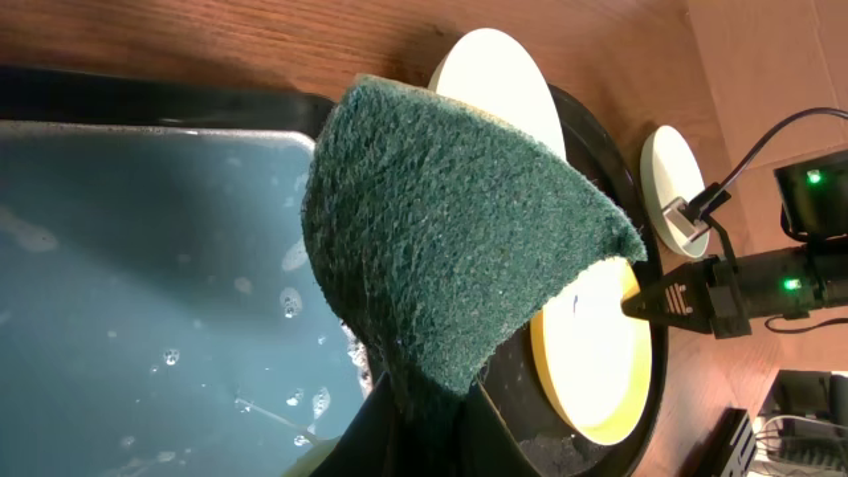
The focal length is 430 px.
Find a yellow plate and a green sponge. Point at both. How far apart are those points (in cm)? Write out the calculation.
Yellow plate: at (590, 342), depth ~ 39.5 cm
Green sponge: at (457, 224), depth ~ 7.5 cm
Gap across the image ~ 17.4 cm
Depth gap = 39.5 - 7.5 = 32.0 cm
Straight-line distance = sqrt(gap across the image**2 + depth gap**2) = sqrt(17.4**2 + 32.0**2) = 36.4 cm
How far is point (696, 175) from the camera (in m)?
0.668
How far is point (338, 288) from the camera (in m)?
0.079
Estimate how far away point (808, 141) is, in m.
0.766
